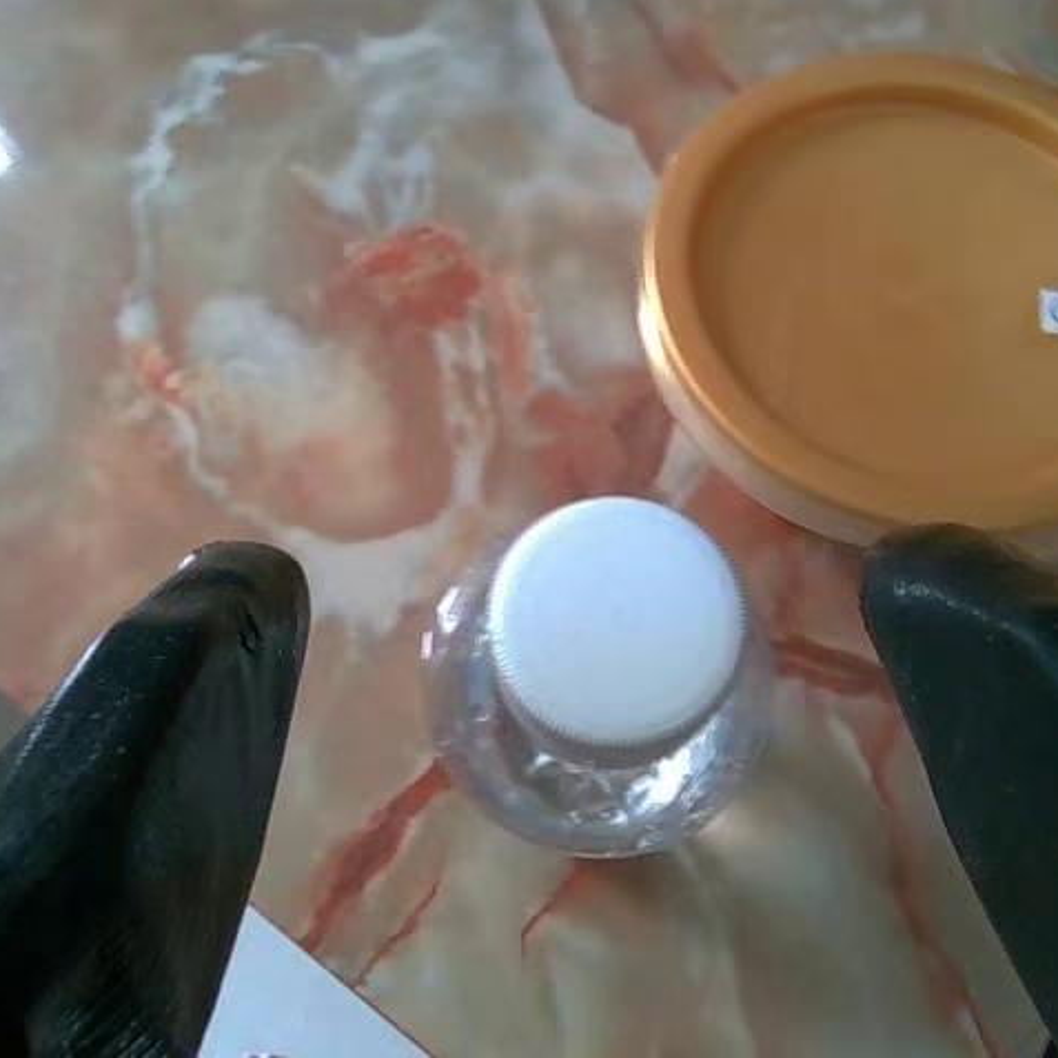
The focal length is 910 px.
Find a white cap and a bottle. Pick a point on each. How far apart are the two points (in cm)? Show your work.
White cap: at (617, 619), depth ~ 10.0 cm
Bottle: at (597, 668), depth ~ 9.8 cm
Difference across the image ~ 0.6 cm
Depth difference = 10.0 - 9.8 = 0.2 cm
Straight-line distance = sqrt(difference across the image**2 + depth difference**2) = sqrt(0.6**2 + 0.2**2) = 0.6 cm
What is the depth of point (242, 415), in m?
0.253
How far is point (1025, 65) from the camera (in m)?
0.291
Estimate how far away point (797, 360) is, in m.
0.200
